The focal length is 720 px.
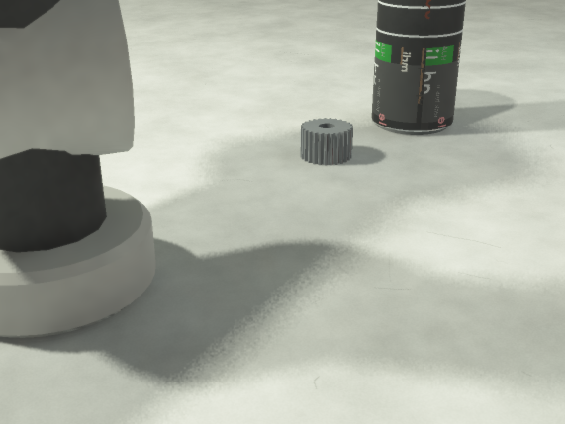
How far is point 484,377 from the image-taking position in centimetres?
30.6

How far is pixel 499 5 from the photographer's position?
43.57 inches

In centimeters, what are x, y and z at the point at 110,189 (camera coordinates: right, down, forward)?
(-9.6, -1.3, 39.7)

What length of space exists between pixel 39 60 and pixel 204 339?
0.142m

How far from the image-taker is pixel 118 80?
0.303 metres

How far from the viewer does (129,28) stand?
991mm

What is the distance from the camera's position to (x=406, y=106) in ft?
1.857

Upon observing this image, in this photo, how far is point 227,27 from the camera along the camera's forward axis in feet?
3.239

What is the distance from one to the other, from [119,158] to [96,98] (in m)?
0.237

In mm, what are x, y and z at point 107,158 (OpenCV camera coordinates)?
(-132, -40, 536)

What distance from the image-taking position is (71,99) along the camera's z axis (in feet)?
0.982

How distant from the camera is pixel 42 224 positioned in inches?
12.84

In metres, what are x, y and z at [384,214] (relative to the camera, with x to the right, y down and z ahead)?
(0.063, 0.002, 0.447)

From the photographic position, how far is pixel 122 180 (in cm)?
49.8
